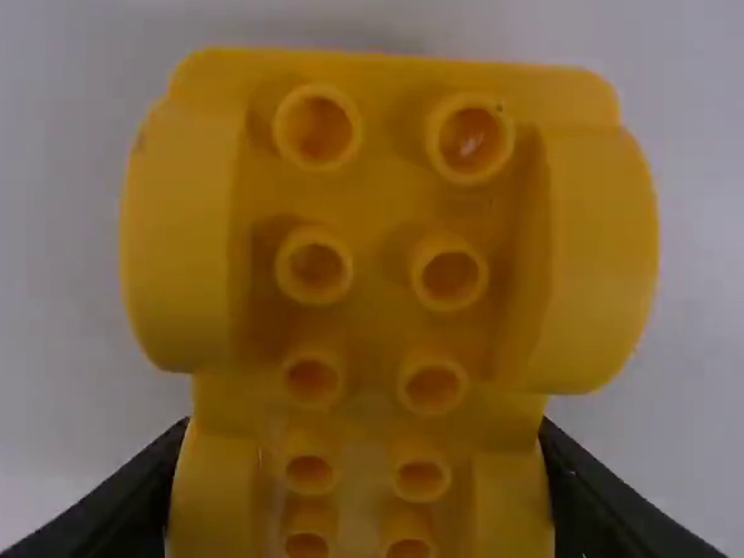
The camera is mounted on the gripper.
Calculate the tool-frame translation, excluding approach, that aligns the gripper with the yellow wheel-arched block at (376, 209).
(1) right: 0.002m and up: 0.052m
(2) right: 0.002m and down: 0.052m
(1)
